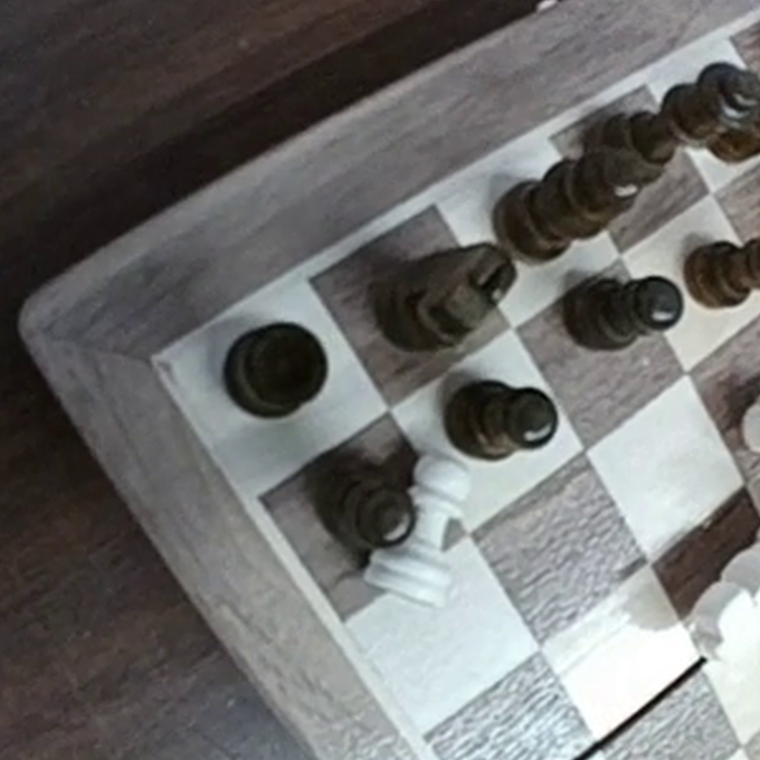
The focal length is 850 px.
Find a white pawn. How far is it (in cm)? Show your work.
Position in the image: (416, 573)
Endpoints: (403, 595), (451, 459)
Size in pixels = √((451 − 403)² + (595 − 459)²) = 144 px
Actual size ≈ 2.9 cm
Distance = focal length × actual size / size in pixels = 850 × 2.9 / 144 = 17.1 cm
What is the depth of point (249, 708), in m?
0.185
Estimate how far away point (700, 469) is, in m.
0.179
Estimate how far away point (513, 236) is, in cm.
16.3
